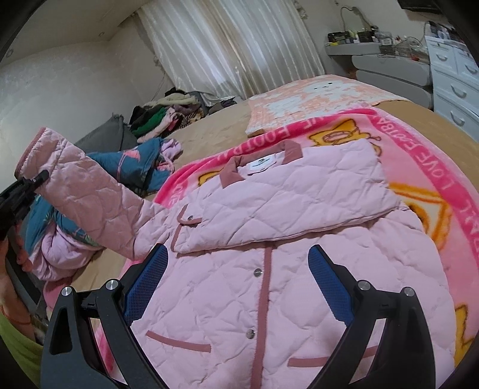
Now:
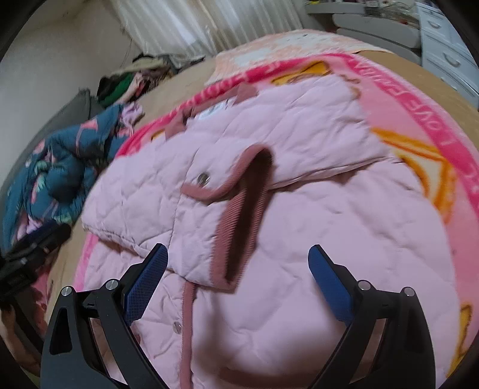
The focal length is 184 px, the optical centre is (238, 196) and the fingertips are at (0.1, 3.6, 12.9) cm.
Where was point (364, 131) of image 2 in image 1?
[385, 189]
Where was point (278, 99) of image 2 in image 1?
[323, 163]
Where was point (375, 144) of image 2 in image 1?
[392, 198]
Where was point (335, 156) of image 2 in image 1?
[365, 209]
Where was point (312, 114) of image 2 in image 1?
[349, 178]
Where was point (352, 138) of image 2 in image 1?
[377, 195]
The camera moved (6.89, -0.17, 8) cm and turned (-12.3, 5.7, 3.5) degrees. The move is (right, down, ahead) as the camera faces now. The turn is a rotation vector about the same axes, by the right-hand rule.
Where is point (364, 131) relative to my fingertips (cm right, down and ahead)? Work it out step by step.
In image 1: (385, 189)
Lens distortion: too large to triangulate
Estimated depth ≈ 16.7 cm
Right of the camera ≈ 14.7 cm
Down from the camera ≈ -7.6 cm
From the fingertips = (right, down, depth) - fingertips = (14.7, -7.6, 16.7) - (0.1, 3.6, 12.9) = (14.6, -11.2, 3.8) cm
Between the fingers? no
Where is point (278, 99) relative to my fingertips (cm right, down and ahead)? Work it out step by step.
In image 1: (323, 163)
Lens distortion: too large to triangulate
Estimated depth ≈ 24.7 cm
Right of the camera ≈ 6.2 cm
Down from the camera ≈ -14.7 cm
From the fingertips = (right, down, depth) - fingertips = (6.2, -14.7, 24.7) - (0.1, 3.6, 12.9) = (6.1, -18.3, 11.8) cm
Between the fingers? no
